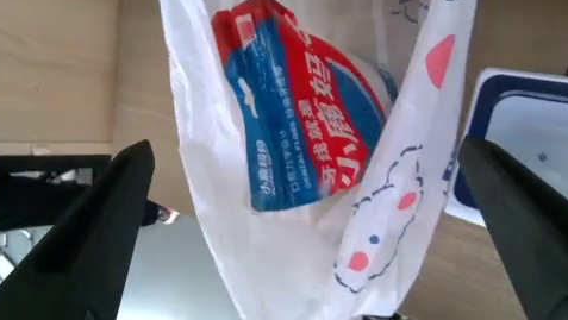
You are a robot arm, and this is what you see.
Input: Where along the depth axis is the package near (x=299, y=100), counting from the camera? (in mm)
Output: 270
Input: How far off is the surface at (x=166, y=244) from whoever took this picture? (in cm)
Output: 182.1
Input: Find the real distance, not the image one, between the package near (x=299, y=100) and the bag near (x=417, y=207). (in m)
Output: 0.105
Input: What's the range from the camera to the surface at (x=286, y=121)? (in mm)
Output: 264
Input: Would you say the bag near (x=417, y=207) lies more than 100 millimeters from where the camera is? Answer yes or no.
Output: yes
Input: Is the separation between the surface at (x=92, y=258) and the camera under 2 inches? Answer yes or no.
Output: no
